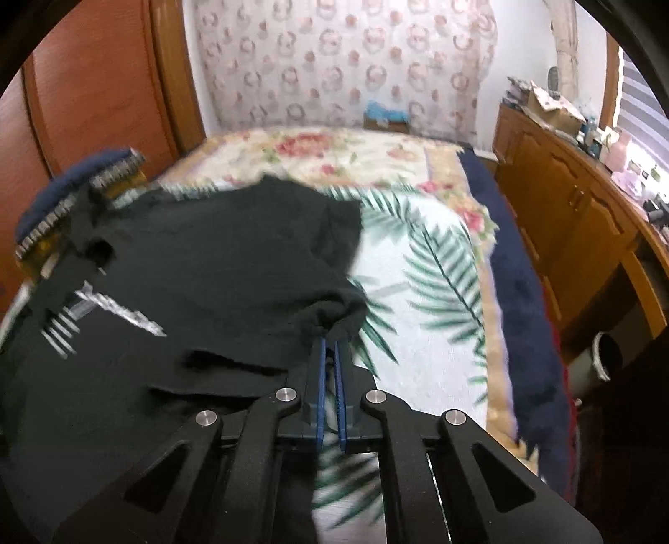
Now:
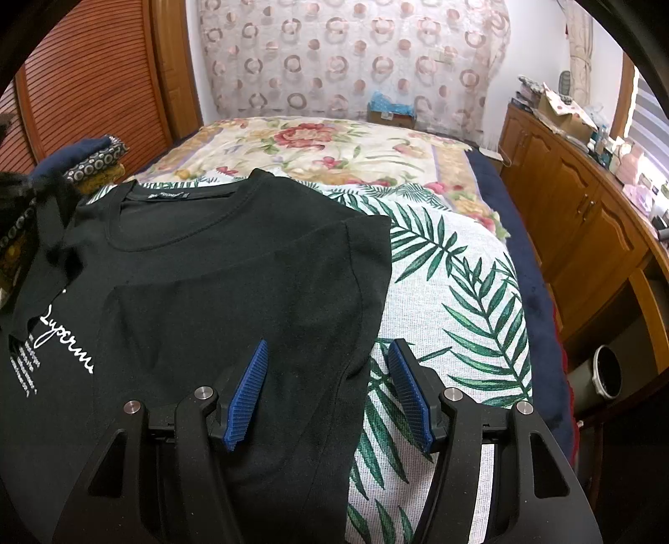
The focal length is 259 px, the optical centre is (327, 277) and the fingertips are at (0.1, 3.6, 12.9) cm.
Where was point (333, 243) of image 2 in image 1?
[319, 220]
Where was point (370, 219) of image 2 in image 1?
[348, 203]
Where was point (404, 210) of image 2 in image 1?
[377, 197]
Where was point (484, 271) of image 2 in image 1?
[440, 234]
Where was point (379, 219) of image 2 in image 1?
[354, 202]
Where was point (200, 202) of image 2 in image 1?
[213, 200]
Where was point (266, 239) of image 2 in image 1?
[269, 222]
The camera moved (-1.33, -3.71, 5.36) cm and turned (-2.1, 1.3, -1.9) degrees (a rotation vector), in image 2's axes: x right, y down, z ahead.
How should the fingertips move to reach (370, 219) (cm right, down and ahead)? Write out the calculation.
Match in image 1: (348, 203)
Lens distortion: too large to triangulate
Estimated depth ≈ 16.5 cm
Right of the camera ≈ 2.9 cm
Down from the camera ≈ -3.8 cm
Offset = (right, down, depth) - fingertips = (2.9, -3.8, 16.5) - (0.1, 3.6, 12.9) = (2.8, -7.4, 3.6) cm
Between the fingers? no
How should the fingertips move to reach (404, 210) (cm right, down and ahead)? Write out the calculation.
Match in image 1: (377, 197)
Lens distortion: small
With the camera's turn undone = (377, 197) rotated by (2.1, -1.3, 1.9) degrees = (374, 188)
Shift in x = 374 - 404 = -30 px
Pixels from centre = 374 - 327 = 47 px
Depth = (focal length × move right - pixels from centre × move ahead) / shift = (259 × (-1.33) - 47 × 5.36) / (-30) = (-344.47 - 251.92) / (-30) = -596.39 / (-30) = 19.9 cm
Right of the camera ≈ 6.3 cm
Down from the camera ≈ -5.5 cm
Offset = (right, down, depth) - fingertips = (6.3, -5.5, 19.9) - (0.1, 3.6, 12.9) = (6.2, -9.1, 7.0) cm
Between the fingers? no
